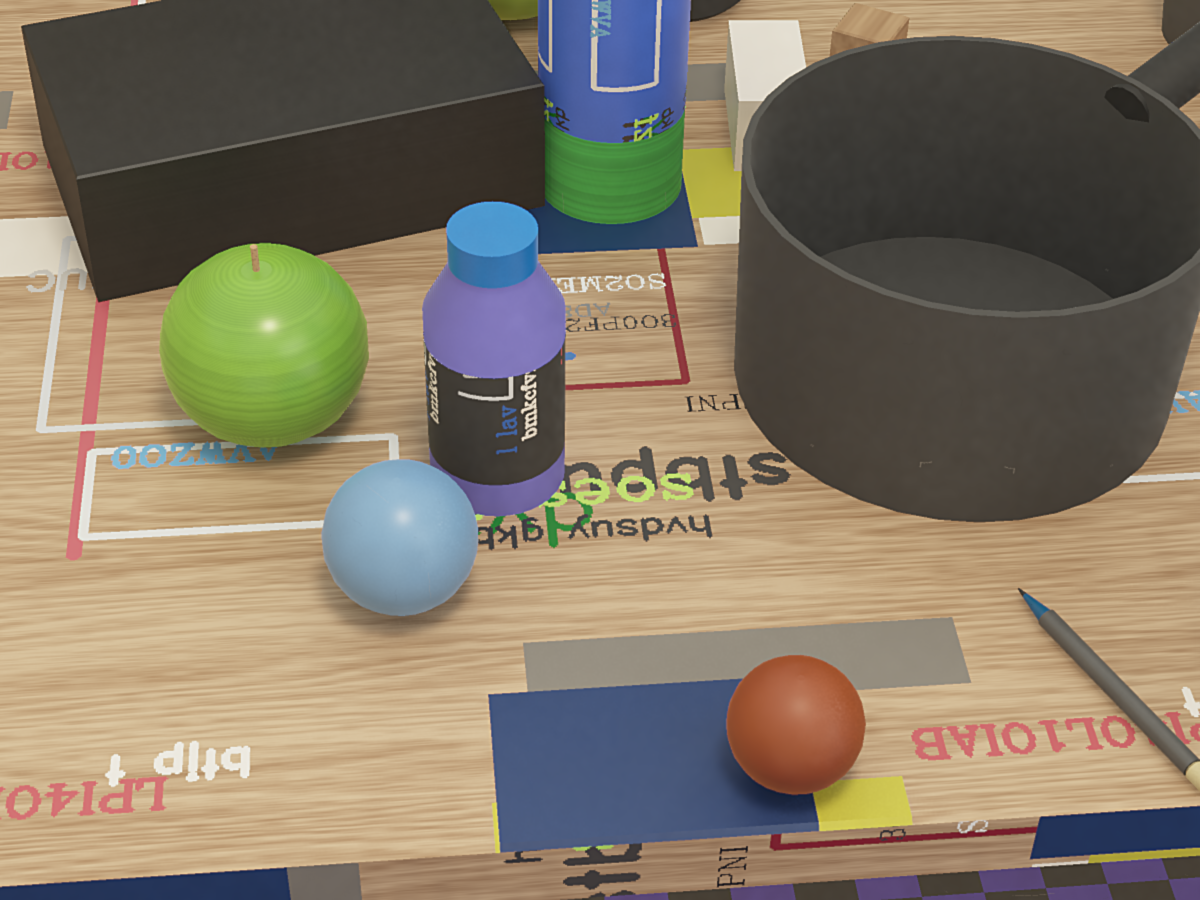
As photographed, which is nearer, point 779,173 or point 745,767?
point 745,767

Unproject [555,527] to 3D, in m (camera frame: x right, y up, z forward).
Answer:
(-0.016, -0.027, 0.774)

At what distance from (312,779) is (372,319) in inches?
8.97

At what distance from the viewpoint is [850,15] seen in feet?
3.208

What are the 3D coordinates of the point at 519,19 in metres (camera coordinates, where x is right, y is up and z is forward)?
(-0.037, 0.197, 1.007)

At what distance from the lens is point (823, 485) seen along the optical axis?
2.597ft

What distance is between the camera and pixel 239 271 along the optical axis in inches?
30.21

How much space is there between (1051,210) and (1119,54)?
0.562 feet

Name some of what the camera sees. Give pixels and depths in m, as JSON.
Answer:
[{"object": "ball", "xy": [399, 537], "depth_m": 0.706}, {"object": "pen", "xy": [1117, 690], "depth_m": 0.713}]

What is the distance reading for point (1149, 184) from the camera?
0.826 m

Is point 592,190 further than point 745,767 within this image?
Yes

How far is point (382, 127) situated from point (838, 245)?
18.8cm

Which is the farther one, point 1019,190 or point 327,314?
point 1019,190

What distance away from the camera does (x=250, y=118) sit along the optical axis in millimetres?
851

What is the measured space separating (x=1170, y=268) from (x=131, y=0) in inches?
19.61

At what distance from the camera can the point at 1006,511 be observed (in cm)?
77.6

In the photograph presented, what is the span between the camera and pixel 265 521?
774 mm

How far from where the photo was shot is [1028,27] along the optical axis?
102.2 centimetres
